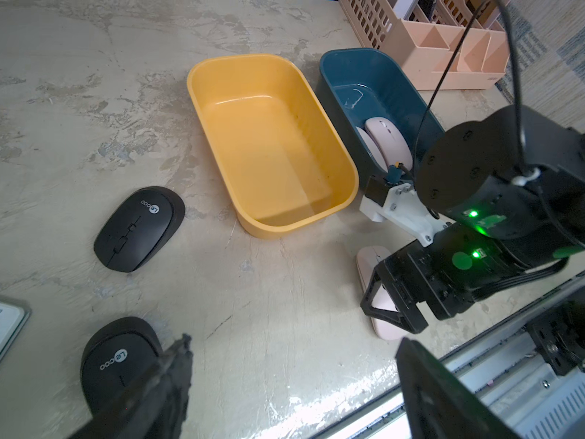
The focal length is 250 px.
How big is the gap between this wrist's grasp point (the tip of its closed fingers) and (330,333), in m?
0.214

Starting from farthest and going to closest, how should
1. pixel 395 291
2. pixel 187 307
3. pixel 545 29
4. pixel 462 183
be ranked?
1. pixel 545 29
2. pixel 187 307
3. pixel 395 291
4. pixel 462 183

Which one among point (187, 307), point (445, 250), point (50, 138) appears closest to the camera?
point (445, 250)

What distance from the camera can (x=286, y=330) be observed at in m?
0.282

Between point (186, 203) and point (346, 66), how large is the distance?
0.340 m

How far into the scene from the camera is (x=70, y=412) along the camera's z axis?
22.2 cm

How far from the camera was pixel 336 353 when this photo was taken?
0.285m

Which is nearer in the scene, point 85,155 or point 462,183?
point 462,183

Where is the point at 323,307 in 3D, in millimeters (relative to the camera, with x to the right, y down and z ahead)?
(38, 100, 301)

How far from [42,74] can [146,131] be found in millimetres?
149

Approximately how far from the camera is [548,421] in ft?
1.024

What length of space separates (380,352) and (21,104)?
0.519 m

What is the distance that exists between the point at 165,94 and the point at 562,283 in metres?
0.708

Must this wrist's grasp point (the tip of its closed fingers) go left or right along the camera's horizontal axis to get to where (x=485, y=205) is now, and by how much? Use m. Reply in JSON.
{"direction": "right", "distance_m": 0.109}

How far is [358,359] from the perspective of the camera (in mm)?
289

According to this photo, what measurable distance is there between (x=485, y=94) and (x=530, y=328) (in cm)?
50.5

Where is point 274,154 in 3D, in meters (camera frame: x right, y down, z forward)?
(-0.026, -0.091, 0.361)

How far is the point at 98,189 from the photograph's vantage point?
29.3cm

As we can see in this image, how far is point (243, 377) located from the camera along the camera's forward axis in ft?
0.843

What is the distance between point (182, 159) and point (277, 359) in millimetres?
259

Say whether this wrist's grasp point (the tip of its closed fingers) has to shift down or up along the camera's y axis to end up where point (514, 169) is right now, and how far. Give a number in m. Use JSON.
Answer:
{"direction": "up", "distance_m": 0.073}

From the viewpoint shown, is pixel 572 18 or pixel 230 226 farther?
pixel 572 18

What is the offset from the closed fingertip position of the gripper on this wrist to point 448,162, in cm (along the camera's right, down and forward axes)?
(10.0, -8.4, 6.3)

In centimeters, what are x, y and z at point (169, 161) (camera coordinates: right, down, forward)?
(-16.0, -7.1, 32.5)

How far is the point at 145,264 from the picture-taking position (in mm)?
276

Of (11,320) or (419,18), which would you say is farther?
(419,18)

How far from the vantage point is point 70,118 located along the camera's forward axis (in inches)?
12.43
